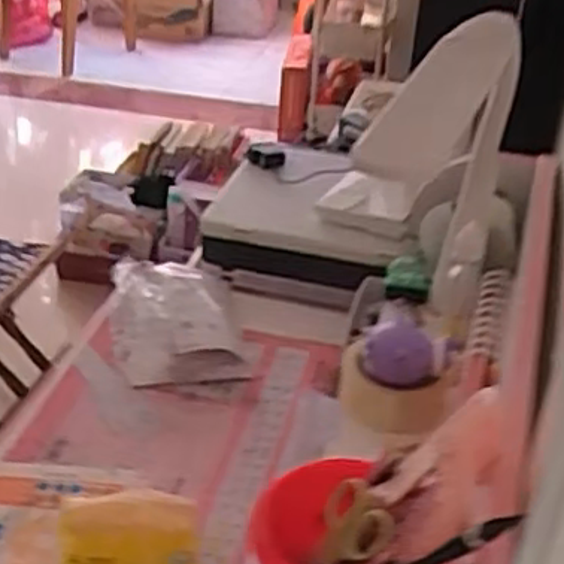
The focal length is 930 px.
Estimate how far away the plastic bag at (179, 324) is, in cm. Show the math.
Edge pixels: (110, 327), (239, 327)
Physical size ~ 17.0 cm
Size in the image = 239 - 110 = 129 px
Distance from the camera = focal length * physical size / size in the image = 930 * 17.0 / 129 = 122.6 cm
